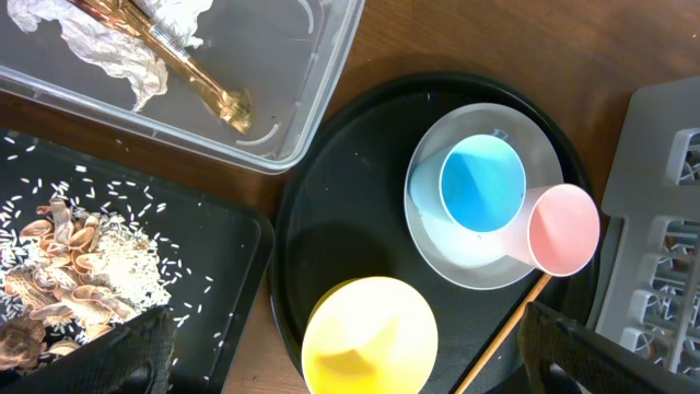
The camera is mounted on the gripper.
Operator: To line the tool tip up with the napkin at (109, 44), do you move up or down in the image?
Robot: Up.
Operator: Where does the napkin at (109, 44) sit, left or right, with respect to the gripper?
Robot: Left.
